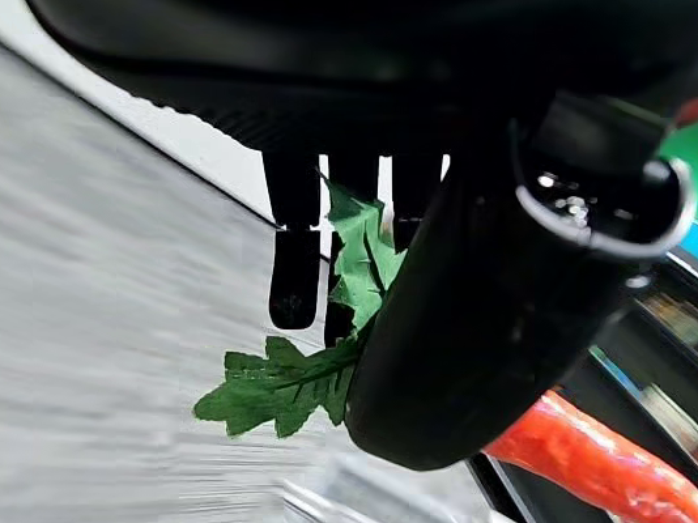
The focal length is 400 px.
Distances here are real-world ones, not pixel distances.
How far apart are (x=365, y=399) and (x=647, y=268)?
2.29 inches

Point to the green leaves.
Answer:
(302, 374)

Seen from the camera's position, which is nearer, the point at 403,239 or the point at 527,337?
the point at 527,337

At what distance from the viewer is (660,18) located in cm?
4.1

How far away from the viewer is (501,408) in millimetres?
67

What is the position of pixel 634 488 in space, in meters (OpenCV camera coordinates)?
(0.101, 0.080, 0.133)

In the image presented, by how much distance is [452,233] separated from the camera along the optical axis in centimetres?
5.6

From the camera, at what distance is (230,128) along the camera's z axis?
0.257ft

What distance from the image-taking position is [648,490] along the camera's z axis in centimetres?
13.2

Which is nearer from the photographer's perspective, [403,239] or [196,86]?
[196,86]

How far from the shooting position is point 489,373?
2.47 inches

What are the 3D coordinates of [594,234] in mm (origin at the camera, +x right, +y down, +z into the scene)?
(30, -3, 47)

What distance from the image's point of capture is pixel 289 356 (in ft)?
0.455

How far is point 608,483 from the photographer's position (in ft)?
0.443

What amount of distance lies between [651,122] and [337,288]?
9.1cm

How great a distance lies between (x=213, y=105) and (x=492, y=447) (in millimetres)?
145

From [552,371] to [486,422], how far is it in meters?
0.017
